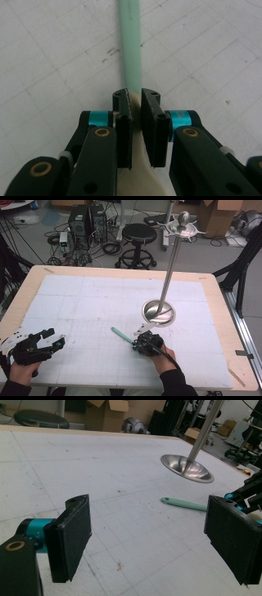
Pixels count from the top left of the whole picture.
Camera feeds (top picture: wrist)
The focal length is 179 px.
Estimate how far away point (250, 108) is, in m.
0.11
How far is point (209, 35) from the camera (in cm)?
13.2
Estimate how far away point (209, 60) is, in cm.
12.5
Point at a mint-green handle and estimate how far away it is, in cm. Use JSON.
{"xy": [131, 45], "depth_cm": 12.9}
